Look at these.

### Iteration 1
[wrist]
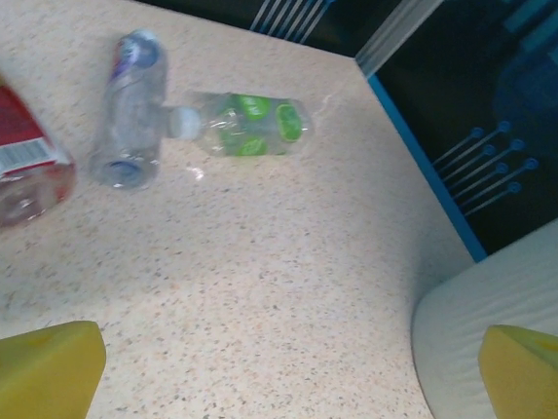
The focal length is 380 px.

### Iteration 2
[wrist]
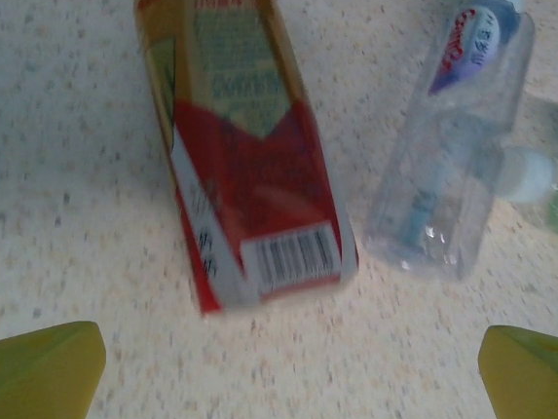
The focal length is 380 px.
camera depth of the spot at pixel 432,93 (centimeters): 20
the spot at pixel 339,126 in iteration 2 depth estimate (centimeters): 22
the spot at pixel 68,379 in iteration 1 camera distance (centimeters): 8
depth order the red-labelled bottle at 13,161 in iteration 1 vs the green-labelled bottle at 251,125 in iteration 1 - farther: green-labelled bottle
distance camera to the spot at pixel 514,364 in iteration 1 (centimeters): 8
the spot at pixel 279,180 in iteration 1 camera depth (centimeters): 45
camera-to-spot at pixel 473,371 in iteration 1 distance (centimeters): 35
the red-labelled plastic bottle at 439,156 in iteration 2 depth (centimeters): 19
